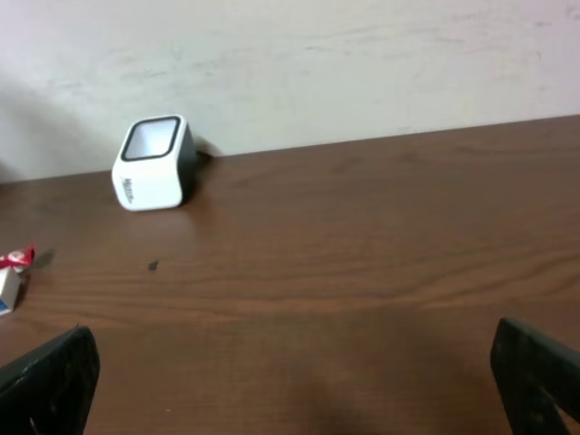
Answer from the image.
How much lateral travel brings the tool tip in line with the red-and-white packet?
left by 29.4 cm
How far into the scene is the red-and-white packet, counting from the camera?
42.2 cm
